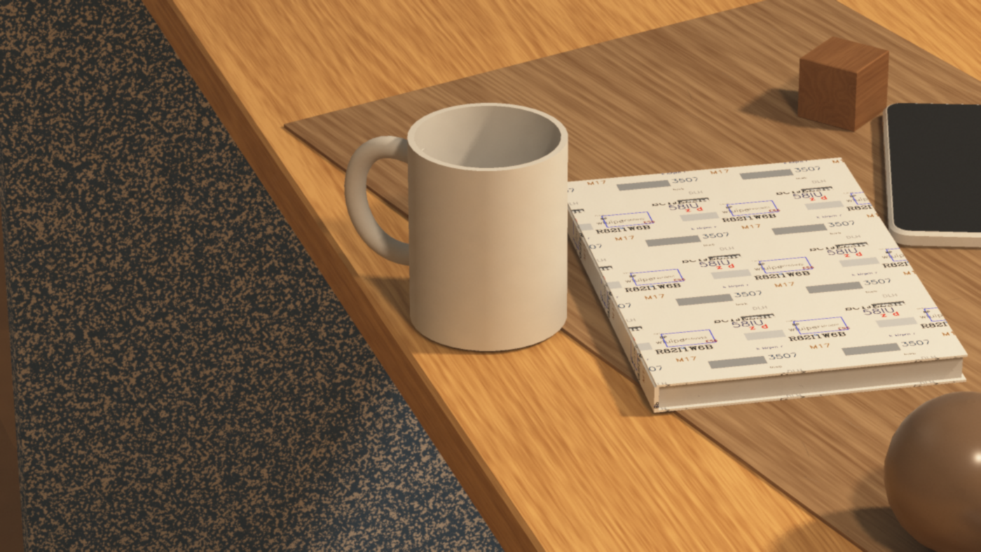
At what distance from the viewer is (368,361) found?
2784 mm

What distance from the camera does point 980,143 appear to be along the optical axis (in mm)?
1928

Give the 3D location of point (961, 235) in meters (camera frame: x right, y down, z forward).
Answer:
(0.219, -0.019, 1.841)

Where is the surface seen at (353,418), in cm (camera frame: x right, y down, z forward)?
(-9.7, 10.1, 280.1)

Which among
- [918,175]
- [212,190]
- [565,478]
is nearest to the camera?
[565,478]

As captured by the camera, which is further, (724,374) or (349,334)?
(349,334)

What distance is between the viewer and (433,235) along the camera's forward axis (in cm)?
174.1

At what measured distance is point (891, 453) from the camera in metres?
1.58

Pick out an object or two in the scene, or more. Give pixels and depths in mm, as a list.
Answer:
- block [843, 83]: 1952 mm

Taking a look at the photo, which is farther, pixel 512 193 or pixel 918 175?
pixel 918 175

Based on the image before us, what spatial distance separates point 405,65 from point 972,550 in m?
0.56

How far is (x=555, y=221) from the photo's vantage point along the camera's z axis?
1746 mm

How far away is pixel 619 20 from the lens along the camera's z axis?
2.09 meters

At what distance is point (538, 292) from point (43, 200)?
0.95 m

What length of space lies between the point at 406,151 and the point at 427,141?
0.44 inches

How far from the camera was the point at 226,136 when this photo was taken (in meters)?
2.67

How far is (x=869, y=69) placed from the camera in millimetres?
1955

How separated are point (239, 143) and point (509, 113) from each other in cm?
26.8
